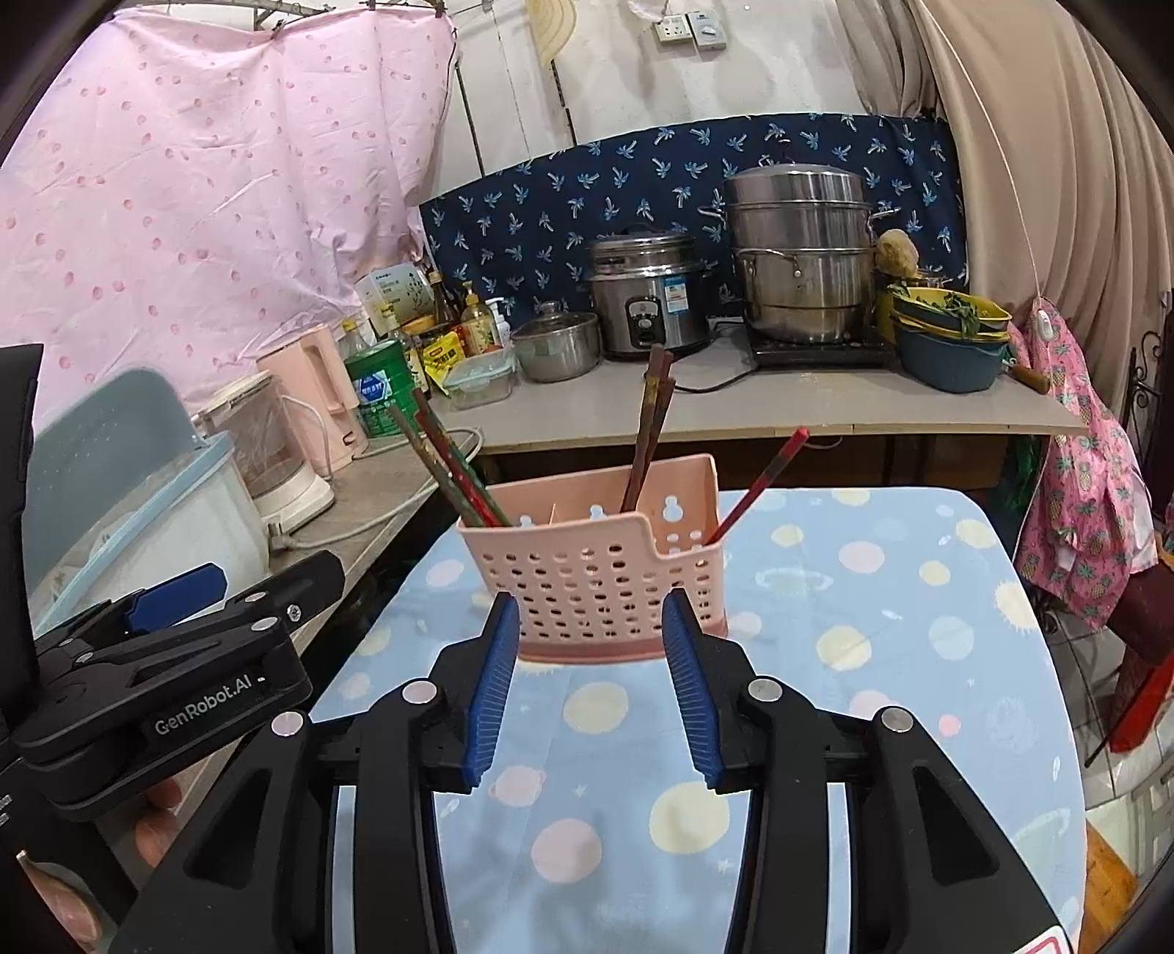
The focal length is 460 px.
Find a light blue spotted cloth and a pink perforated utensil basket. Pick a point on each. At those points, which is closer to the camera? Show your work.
Light blue spotted cloth: pixel (593, 839), depth ≈ 23.4 cm
Pink perforated utensil basket: pixel (588, 571), depth ≈ 31.5 cm
Depths: 23.4 < 31.5
Closer: light blue spotted cloth
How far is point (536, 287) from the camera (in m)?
1.167
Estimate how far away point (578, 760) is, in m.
0.289
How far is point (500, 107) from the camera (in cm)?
92.1
